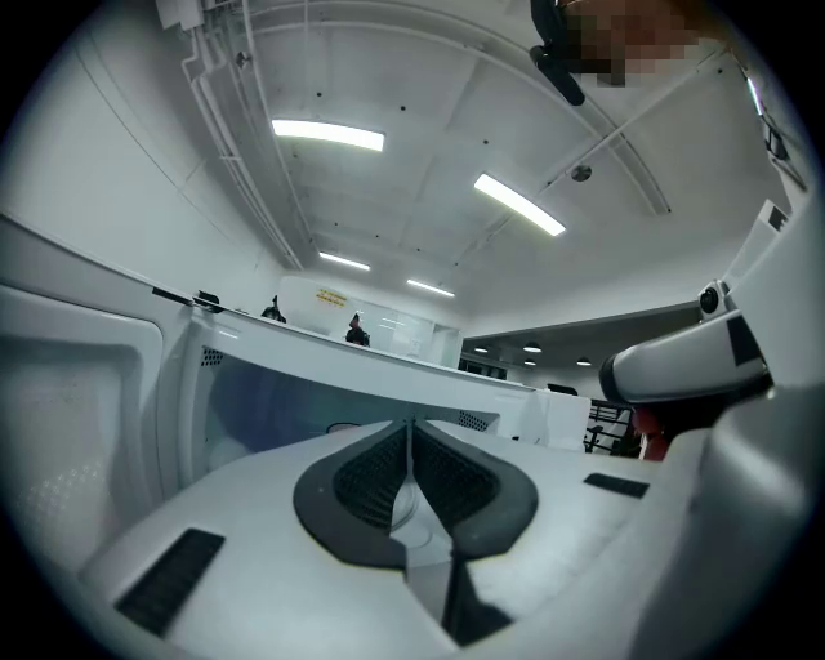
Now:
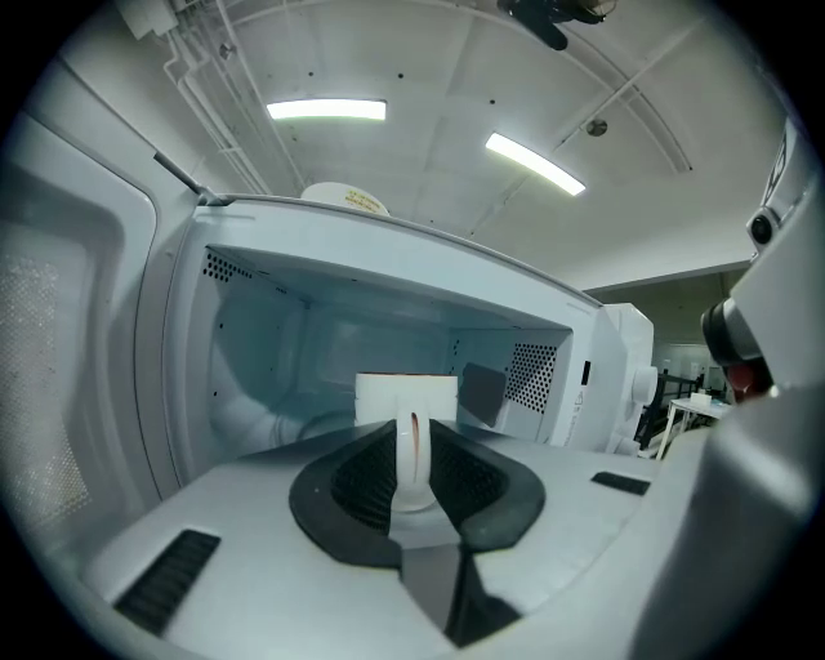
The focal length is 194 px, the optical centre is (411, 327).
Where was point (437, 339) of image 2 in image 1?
hidden
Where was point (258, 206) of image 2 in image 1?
[243, 322]
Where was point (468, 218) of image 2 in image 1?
[452, 250]
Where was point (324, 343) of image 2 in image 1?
[298, 387]
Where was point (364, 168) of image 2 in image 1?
[357, 193]
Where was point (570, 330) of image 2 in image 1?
[498, 415]
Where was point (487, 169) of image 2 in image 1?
[474, 206]
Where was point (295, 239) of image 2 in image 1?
[274, 355]
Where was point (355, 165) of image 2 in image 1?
[349, 189]
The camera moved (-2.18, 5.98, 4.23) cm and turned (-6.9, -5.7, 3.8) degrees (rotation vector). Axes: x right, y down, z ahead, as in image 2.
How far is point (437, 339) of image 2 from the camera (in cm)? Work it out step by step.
Same point in image 1: hidden, so can't triangulate
Estimated depth ≈ 38.8 cm
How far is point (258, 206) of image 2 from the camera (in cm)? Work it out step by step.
Same point in image 1: (243, 322)
Lens distortion: too large to triangulate
Estimated depth ≈ 8.7 cm
